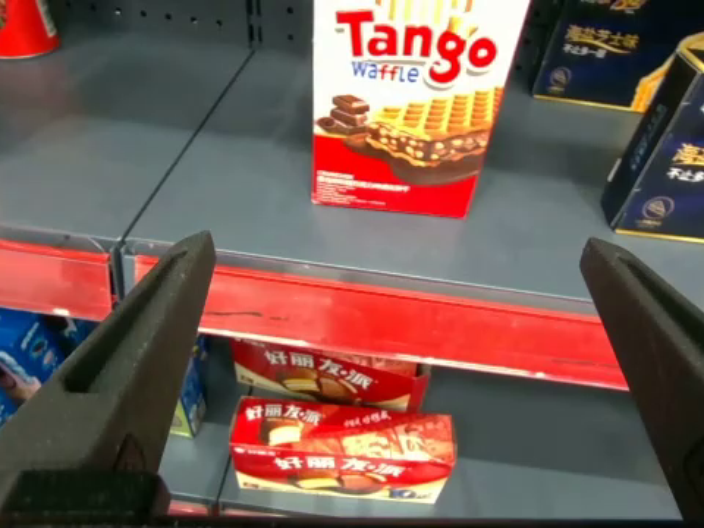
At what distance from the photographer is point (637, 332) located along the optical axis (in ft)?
0.319

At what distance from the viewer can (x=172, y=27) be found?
1.496ft

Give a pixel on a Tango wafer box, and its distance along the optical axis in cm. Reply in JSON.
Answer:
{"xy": [405, 101], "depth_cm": 24.5}

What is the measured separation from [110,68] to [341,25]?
27.9 cm

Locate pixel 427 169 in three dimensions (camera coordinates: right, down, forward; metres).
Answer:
(0.044, -0.054, 0.273)

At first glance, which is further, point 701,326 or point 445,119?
point 445,119

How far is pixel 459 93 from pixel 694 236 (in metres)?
0.184

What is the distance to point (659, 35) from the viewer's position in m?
0.382

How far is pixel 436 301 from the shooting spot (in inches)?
9.84

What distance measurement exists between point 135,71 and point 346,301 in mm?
299

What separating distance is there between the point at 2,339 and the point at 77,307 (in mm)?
336

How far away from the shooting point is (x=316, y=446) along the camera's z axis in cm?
48.8

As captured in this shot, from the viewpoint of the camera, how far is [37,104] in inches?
14.27

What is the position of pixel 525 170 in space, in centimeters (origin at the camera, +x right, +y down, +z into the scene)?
(12.6, -6.7, 34.1)

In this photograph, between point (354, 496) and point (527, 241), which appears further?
point (354, 496)

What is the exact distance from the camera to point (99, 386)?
0.076m

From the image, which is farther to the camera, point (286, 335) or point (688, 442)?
point (286, 335)

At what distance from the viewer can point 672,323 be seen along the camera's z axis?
91 mm
